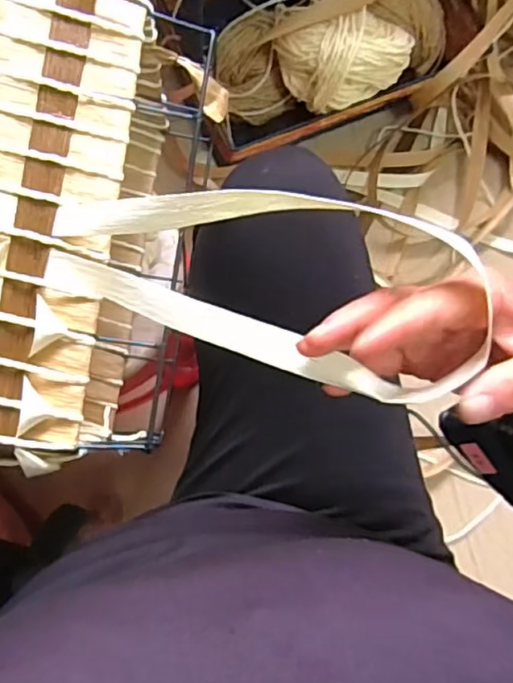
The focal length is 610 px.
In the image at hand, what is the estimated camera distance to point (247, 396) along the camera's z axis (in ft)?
1.644

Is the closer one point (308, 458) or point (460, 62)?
point (308, 458)

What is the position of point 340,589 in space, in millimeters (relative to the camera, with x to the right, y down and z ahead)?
(34, 105, 272)

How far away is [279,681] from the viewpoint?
23.1 cm

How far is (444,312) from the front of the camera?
304mm

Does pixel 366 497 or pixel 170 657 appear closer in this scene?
pixel 170 657

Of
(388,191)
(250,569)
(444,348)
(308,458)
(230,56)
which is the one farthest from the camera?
(388,191)

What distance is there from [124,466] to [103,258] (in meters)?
0.573

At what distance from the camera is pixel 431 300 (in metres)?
0.303

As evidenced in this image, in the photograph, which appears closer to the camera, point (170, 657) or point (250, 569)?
point (170, 657)

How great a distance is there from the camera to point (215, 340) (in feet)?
1.155

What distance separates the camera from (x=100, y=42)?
0.393 metres

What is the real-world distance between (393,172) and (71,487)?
0.689 m

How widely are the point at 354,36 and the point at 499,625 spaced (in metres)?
0.692

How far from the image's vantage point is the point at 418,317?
29.7 centimetres

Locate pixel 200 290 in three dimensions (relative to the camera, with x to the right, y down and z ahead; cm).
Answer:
(-5.3, -4.7, 55.6)

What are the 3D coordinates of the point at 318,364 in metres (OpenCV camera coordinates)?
(0.031, 0.011, 0.336)

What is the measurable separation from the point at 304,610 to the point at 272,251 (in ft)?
0.996

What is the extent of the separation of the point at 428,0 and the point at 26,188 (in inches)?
28.98

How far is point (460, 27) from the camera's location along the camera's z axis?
36.25 inches

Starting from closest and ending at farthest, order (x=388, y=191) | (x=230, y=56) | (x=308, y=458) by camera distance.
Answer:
(x=308, y=458), (x=230, y=56), (x=388, y=191)

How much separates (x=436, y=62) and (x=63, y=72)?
2.361 feet

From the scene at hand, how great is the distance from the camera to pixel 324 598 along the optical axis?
0.872 ft
